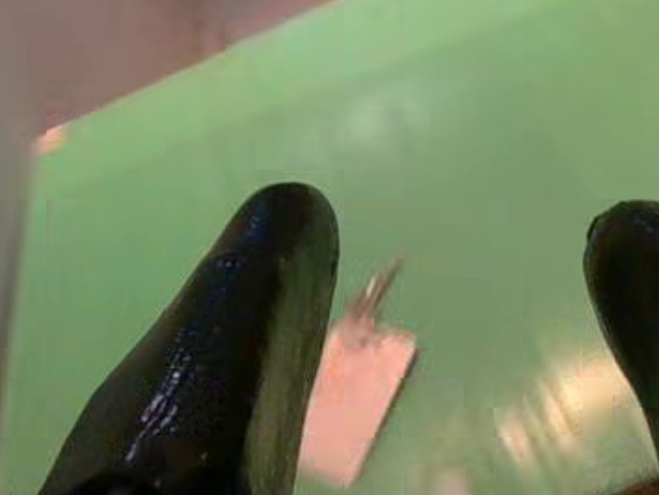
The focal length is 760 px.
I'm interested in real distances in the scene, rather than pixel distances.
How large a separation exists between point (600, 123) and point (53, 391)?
0.364 metres

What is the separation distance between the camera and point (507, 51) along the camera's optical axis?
0.514 meters

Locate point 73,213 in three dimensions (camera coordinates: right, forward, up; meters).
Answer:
(-0.188, 0.582, 0.027)

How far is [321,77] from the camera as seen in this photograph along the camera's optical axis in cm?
57.5

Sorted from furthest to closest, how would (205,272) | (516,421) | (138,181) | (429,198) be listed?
(138,181)
(429,198)
(516,421)
(205,272)

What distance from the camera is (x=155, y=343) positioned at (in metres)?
0.071

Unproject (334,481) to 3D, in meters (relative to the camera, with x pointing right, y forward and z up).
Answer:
(0.003, 0.368, -0.108)

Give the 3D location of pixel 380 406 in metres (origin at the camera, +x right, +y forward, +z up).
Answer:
(0.026, 0.379, -0.077)

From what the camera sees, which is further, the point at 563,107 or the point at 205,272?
the point at 563,107

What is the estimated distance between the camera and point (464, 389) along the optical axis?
37.1cm

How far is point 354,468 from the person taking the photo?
1.203 ft

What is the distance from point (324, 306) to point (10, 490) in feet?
1.298

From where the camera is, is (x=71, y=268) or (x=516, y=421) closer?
(x=516, y=421)

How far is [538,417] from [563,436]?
14 mm

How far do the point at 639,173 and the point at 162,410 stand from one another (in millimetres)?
395

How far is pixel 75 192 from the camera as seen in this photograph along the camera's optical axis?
1.965 ft

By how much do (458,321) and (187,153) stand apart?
0.275m

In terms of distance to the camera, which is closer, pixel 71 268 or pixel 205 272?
pixel 205 272

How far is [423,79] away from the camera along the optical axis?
1.734ft

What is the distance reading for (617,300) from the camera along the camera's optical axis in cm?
9.5

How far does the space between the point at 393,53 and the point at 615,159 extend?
205 mm

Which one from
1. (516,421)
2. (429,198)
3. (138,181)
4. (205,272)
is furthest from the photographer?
(138,181)

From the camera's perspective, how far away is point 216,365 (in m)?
0.068
